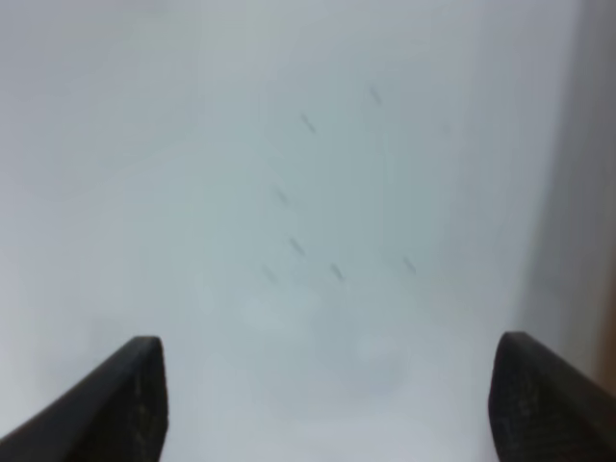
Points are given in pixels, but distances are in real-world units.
| Euclidean distance the spot at (91, 291) to the spot at (374, 405) | 16.5 cm. |
| farther from viewpoint the spot at (39, 266) vs the spot at (131, 384) | The spot at (39, 266). |
| distance camera to the spot at (374, 405) | 32.0 cm. |
| distance from camera to the spot at (133, 396) | 10.3 cm. |
| camera proximity the spot at (104, 426) vs the spot at (91, 291) | The spot at (104, 426). |
| spatial distance the spot at (39, 266) to the spot at (104, 426) | 24.8 cm. |
| depth at the spot at (20, 205) | 30.2 cm. |
| the spot at (20, 205) ↔ the spot at (133, 396) distance | 23.6 cm. |
